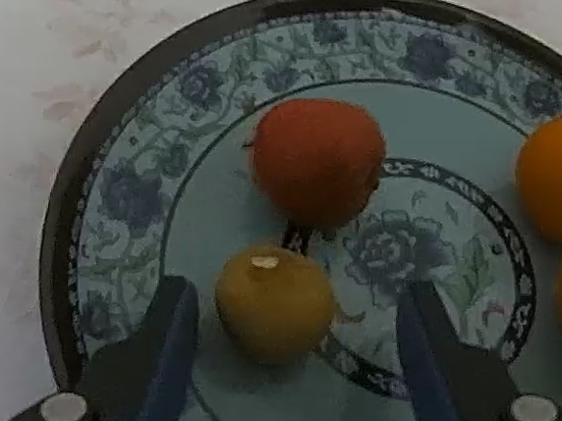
Q1. Checking: how far is the small brownish-green round fruit at pixel (270, 295) from my camera right now?
A) 25.4 cm B) 11.6 cm C) 5.3 cm
A1. B

Q2. From this photo, how wide is the small brownish-green round fruit at pixel (270, 295)?
A) 2.3 cm B) 5.1 cm
A2. A

